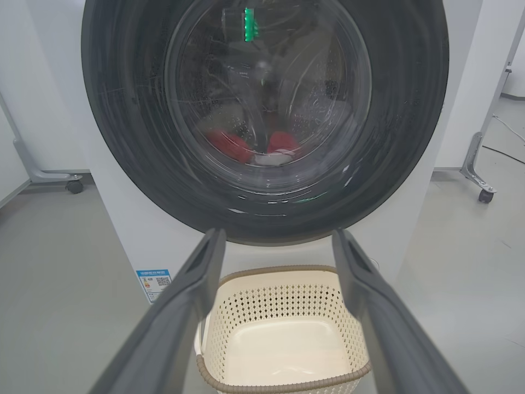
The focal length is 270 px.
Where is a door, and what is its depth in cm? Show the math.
Location: (125, 137)
Endpoints: (96, 122), (436, 122)
Size in the image = 436 - 96 = 340 px
Real size ≈ 44.6 cm
Depth = focal length × real size / size in the image = 270 × 44.6 / 340 = 35.4 cm
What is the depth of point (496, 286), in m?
0.65
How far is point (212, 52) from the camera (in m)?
0.38
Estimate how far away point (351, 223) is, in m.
0.44
